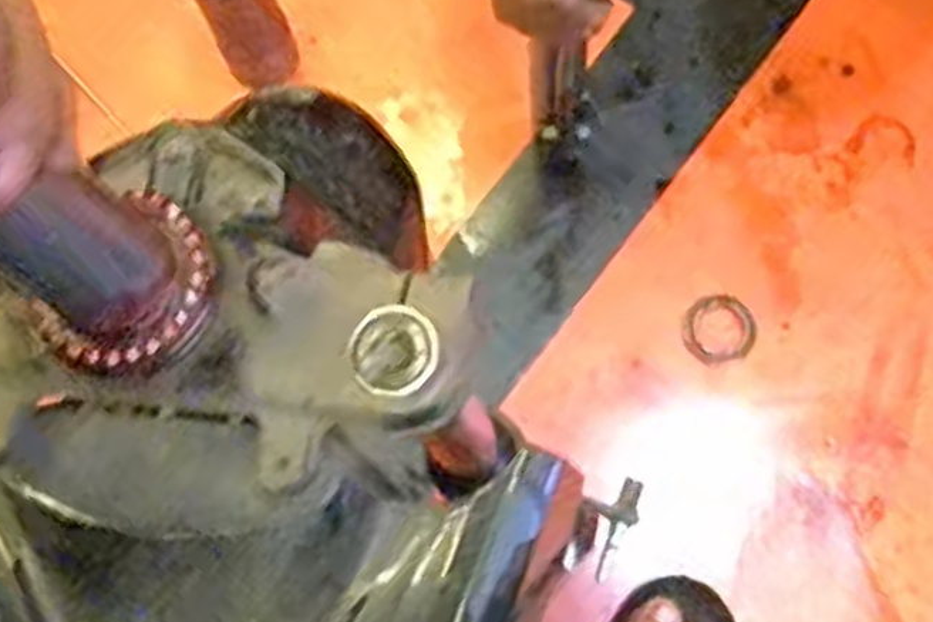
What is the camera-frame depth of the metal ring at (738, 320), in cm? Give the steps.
Edges: (680, 329), (757, 329)
Actual size across the line of sight ≈ 5.4 cm
Apparent size = 757 - 680 = 77 px
Focal length ≈ 1050 px
Depth = focal length · actual size / apparent size = 1050 · 5.4 / 77 = 73.6 cm
